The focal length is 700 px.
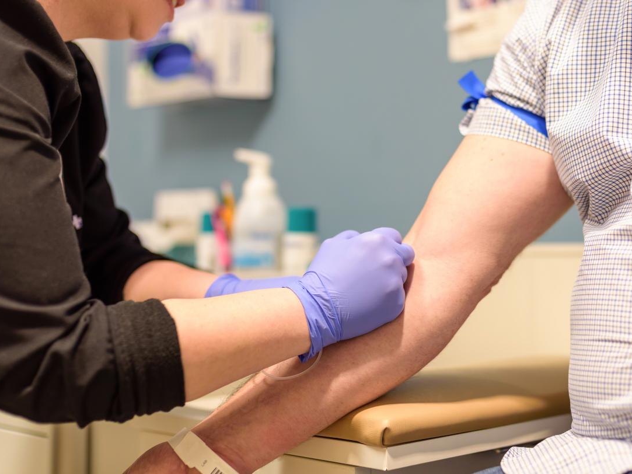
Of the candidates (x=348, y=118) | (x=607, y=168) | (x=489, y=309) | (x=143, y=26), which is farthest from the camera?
(x=348, y=118)

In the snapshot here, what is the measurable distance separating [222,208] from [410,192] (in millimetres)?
510

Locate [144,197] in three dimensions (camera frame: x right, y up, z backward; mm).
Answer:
(-533, 124, -2169)

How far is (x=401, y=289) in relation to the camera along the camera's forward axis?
753 millimetres

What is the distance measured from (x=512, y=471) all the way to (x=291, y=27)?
1387 mm

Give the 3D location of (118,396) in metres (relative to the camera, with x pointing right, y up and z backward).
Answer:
(-0.16, -0.13, -0.58)

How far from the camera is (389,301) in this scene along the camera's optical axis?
737 mm

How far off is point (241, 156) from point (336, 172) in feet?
0.75

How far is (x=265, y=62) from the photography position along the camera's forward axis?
70.8 inches

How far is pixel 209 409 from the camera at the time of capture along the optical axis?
31.9 inches

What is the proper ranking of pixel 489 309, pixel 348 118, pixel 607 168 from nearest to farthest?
pixel 607 168, pixel 489 309, pixel 348 118

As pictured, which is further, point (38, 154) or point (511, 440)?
point (511, 440)

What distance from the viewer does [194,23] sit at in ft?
5.94

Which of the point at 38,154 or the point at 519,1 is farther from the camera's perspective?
the point at 519,1

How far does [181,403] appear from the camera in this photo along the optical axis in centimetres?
61

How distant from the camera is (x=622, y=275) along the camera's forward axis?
652 millimetres

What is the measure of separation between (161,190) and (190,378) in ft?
5.16

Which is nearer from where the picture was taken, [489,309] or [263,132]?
[489,309]

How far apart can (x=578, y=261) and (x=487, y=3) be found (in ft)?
1.84

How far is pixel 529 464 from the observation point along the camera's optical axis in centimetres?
66

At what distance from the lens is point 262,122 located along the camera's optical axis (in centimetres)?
185

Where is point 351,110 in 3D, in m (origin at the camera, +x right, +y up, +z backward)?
(0.08, 0.30, -1.65)

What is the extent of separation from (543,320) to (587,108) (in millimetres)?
601
